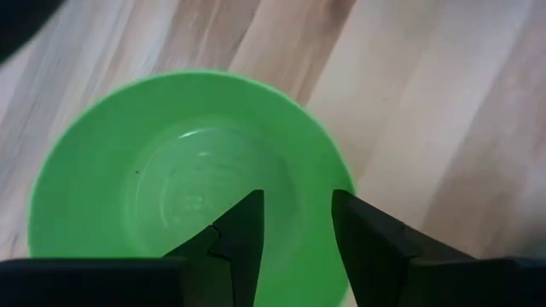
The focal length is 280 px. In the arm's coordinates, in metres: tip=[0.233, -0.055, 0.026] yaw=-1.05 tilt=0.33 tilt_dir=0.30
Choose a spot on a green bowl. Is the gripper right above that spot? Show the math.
Green bowl: pixel (162, 178)
Spot straight below the gripper: (290, 191)
Error right in the picture ≈ -0.065 m
Error up in the picture ≈ 0.007 m
Picture right, in the arm's axes = (cos(yaw), sin(yaw)) = (cos(-1.05), sin(-1.05)) = (0.498, -0.867)
Picture up, in the arm's axes = (-sin(yaw), cos(yaw)) = (0.867, 0.498)
Move = error right × picture right + error up × picture up = -0.065 × (0.498, -0.867) + 0.007 × (0.867, 0.498) = (-0.026, 0.060) m
New position = tip + move = (0.233, -0.055) + (-0.026, 0.060) = (0.207, 0.005) m
Distance to move = √((-0.026)² + 0.060²) = 0.065 m
Lined up (within 0.02 m)? 0.065 ≥ 0.02, so no
